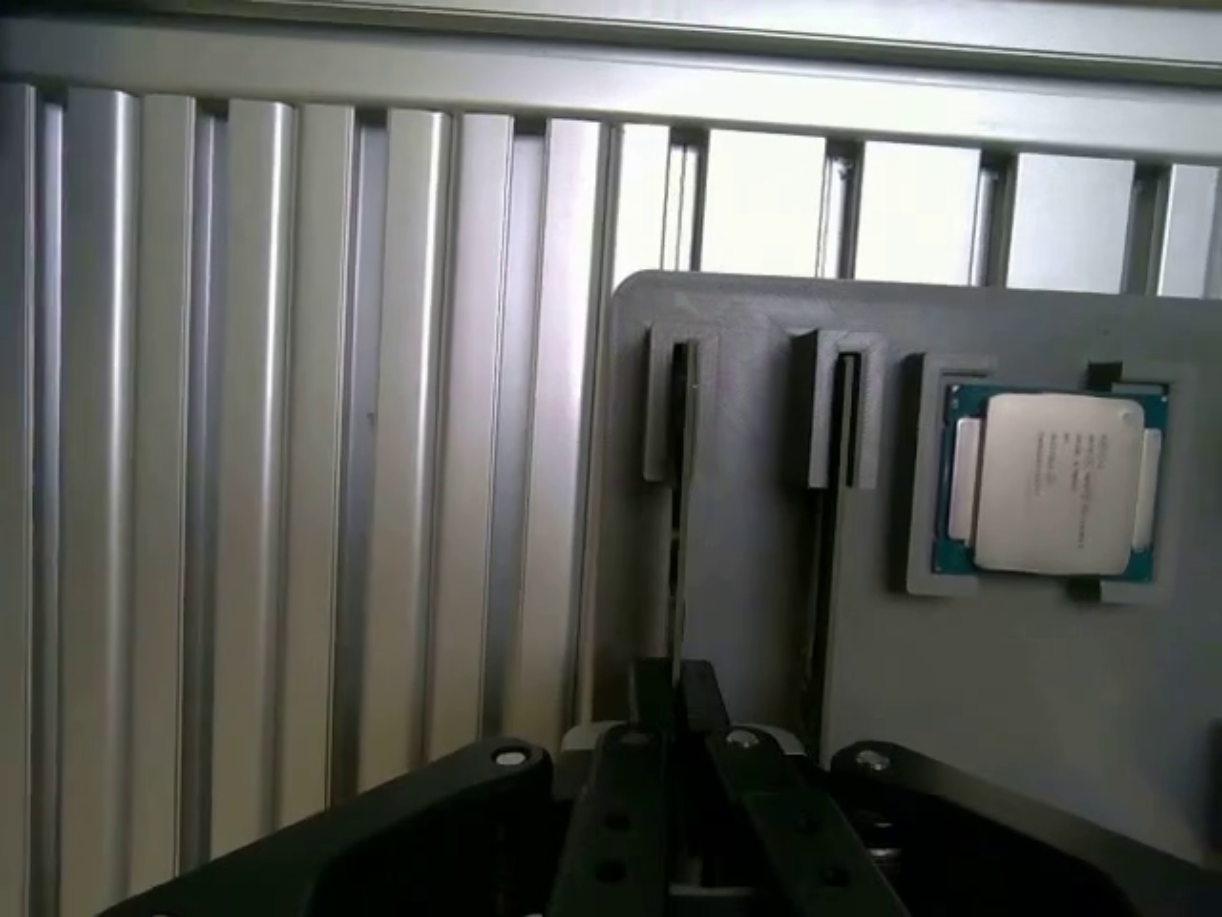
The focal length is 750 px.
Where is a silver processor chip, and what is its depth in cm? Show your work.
Position in the image: (1062, 453)
Edge pixels: (1052, 574), (1066, 393)
Span in the image = sqrt((1066 - 1052)**2 + (574 - 393)**2) = 182 px
Actual span ~ 4.2 cm
Depth = focal length * actual span / span in the image = 750 * 4.2 / 182 = 17.3 cm
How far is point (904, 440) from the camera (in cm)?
18.3
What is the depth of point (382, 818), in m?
0.09
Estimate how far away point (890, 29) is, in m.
0.19
